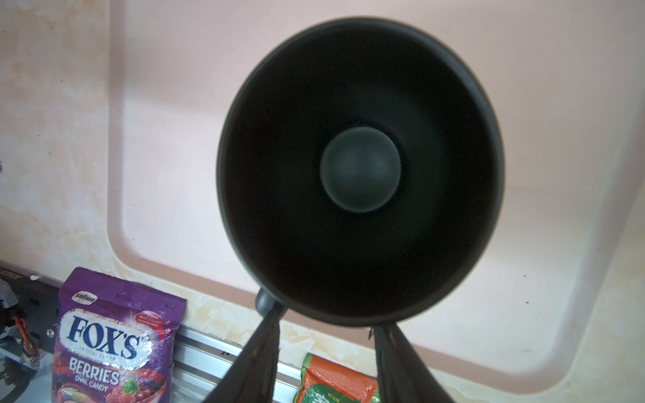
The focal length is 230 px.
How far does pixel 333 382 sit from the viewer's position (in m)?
0.190

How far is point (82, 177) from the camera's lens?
22.6 centimetres

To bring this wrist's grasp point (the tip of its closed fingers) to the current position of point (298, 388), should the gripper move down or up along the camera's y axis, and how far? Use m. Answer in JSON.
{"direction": "down", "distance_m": 0.113}

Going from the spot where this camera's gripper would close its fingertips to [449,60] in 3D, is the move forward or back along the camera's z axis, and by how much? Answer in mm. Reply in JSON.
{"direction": "back", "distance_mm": 30}

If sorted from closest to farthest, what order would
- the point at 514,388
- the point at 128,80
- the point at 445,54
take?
the point at 445,54 → the point at 514,388 → the point at 128,80

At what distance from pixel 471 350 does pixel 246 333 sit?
0.616ft

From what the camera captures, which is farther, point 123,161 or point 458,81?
point 123,161

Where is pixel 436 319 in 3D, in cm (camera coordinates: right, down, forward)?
(8.6, 8.8, 17.1)

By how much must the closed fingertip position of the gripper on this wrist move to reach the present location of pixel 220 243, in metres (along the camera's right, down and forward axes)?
(-0.093, -0.011, 0.106)

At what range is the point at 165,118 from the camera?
0.197m

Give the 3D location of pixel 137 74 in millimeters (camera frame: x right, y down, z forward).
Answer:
(-166, -100, 200)

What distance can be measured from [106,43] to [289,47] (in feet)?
0.781

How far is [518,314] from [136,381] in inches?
12.89

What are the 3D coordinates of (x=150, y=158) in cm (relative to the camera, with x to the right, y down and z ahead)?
(-15.7, -3.1, 20.5)

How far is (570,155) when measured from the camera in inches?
5.60

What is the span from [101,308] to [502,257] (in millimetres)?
352

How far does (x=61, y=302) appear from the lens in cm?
22.3

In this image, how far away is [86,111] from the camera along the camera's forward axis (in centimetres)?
21.6

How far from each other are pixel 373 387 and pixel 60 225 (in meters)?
0.344

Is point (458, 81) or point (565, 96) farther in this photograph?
point (565, 96)

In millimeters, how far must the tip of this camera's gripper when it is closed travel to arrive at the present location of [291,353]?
138

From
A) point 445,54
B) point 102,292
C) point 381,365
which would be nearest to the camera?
point 445,54

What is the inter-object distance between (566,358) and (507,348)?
0.033 metres

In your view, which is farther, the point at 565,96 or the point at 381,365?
the point at 565,96

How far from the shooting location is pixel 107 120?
0.211 meters

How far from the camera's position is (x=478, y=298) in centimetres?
16.3

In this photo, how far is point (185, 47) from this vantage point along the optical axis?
7.29 inches
